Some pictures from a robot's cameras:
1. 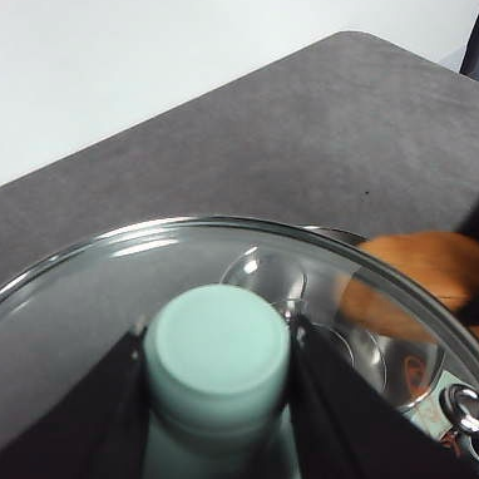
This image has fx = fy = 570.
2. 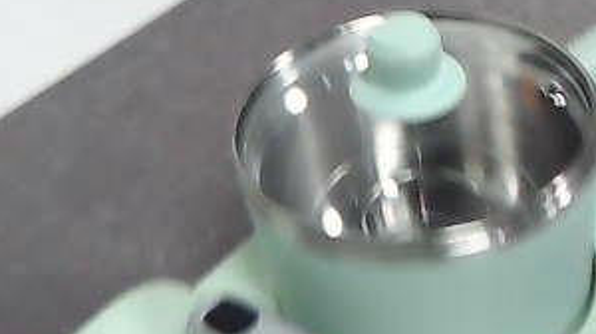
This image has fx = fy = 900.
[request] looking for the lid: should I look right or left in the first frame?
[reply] left
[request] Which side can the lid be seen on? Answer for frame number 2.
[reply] right
